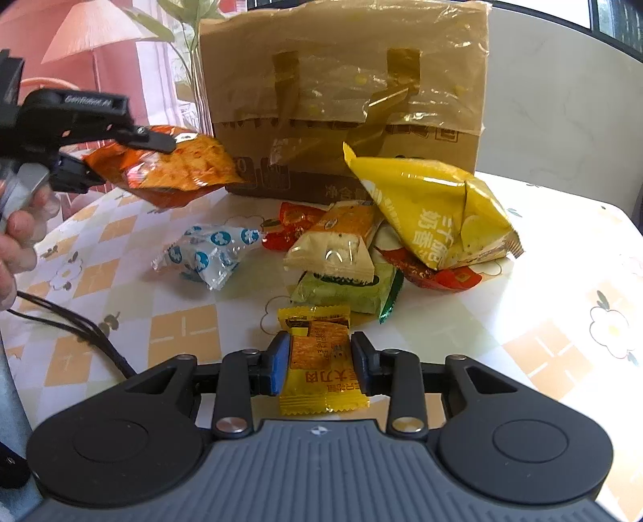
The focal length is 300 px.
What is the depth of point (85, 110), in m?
0.129
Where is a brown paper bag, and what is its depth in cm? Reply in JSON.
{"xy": [389, 78], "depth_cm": 21.5}
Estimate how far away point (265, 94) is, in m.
0.267
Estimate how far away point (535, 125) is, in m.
1.007
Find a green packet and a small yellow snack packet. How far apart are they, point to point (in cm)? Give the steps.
Green packet: at (322, 290), depth ≈ 19.2 cm
Small yellow snack packet: at (320, 383), depth ≈ 12.5 cm
Gap in the image plane ≈ 3.5 cm
Depth gap = 19.2 - 12.5 = 6.7 cm
Distance = √(gap in the image plane² + depth gap²) = √(3.5² + 6.7²) = 7.6 cm
